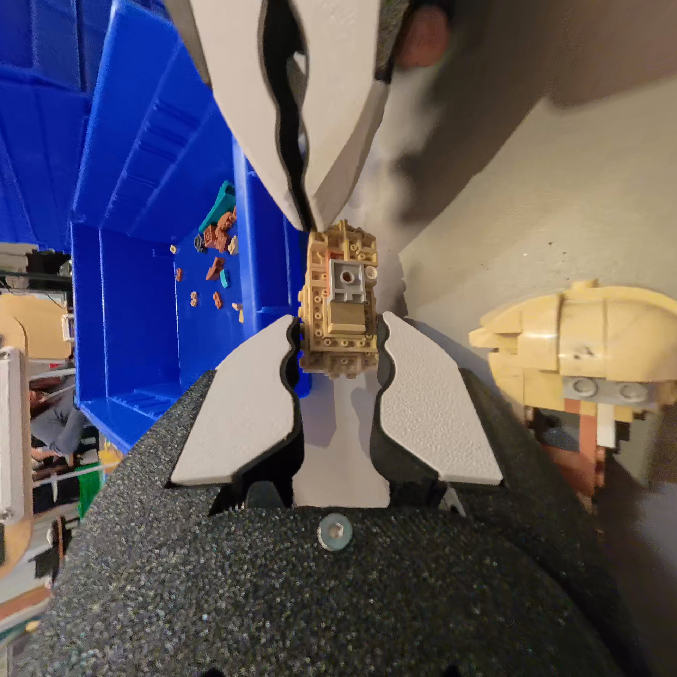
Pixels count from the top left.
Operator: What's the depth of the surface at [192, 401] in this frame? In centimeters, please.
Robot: The camera is 8.1 centimeters from the surface at [192, 401].
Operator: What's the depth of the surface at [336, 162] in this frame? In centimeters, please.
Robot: The camera is 10.1 centimeters from the surface at [336, 162].
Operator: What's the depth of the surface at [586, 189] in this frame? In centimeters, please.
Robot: The camera is 9.8 centimeters from the surface at [586, 189].
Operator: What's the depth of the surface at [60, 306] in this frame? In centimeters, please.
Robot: The camera is 142.7 centimeters from the surface at [60, 306].
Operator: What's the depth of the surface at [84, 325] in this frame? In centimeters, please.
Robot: The camera is 31.8 centimeters from the surface at [84, 325].
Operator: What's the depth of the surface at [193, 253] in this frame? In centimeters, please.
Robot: The camera is 33.8 centimeters from the surface at [193, 253].
